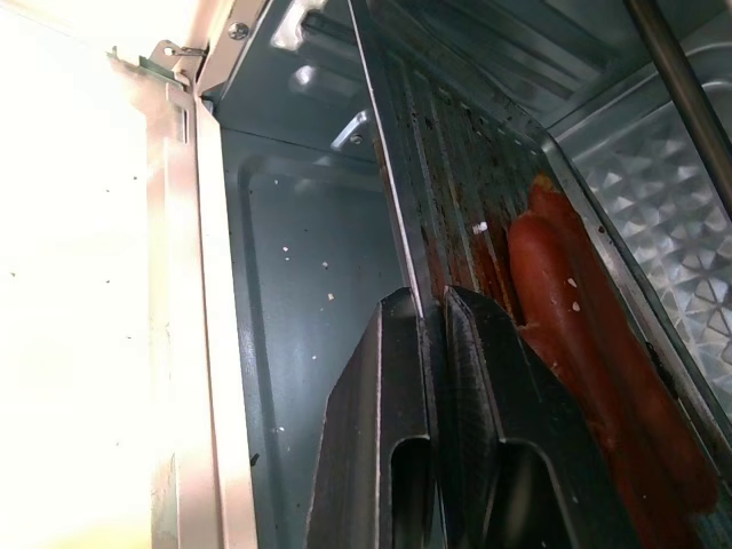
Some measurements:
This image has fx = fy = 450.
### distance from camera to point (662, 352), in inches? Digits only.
8.1

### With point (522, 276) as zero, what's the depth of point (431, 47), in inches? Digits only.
1.6

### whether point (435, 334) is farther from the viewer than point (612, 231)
no

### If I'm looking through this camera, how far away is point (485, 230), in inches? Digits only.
5.7

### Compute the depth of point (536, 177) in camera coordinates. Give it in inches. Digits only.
9.4

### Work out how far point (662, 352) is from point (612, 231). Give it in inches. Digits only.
3.1

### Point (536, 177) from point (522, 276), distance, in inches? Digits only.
5.0

